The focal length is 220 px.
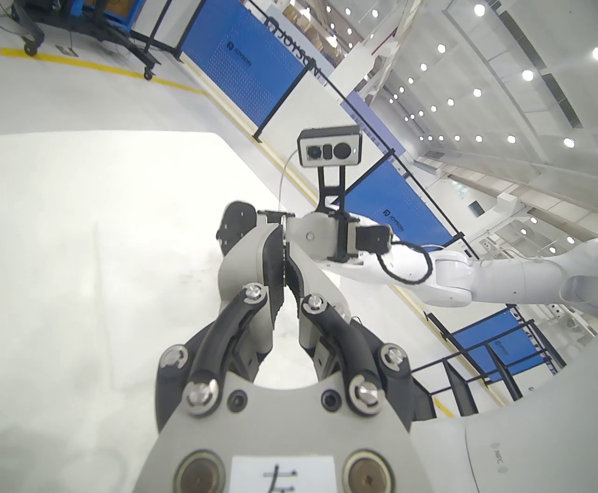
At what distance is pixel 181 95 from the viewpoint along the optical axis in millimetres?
2166

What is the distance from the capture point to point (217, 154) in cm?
58.6

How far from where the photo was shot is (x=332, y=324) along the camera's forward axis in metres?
0.079

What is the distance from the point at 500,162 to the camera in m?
5.061

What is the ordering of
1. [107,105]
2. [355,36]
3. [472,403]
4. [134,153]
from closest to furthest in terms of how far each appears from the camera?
[134,153], [107,105], [472,403], [355,36]

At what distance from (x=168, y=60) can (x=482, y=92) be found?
5.354 m

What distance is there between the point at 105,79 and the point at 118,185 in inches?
76.64

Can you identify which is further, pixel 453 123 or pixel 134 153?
pixel 453 123

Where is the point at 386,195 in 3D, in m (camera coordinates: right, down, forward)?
(1.272, -0.672, 2.948)

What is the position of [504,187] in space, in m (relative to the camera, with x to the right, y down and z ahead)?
(5.095, -1.403, 5.018)

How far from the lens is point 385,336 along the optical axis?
89.99 inches

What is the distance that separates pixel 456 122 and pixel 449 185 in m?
1.510

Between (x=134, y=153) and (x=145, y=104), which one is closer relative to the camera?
(x=134, y=153)

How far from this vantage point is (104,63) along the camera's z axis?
1.581 metres

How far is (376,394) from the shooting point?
0.059 metres

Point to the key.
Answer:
(284, 228)

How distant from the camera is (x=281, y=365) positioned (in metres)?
0.348

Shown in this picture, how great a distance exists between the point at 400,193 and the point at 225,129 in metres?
2.289
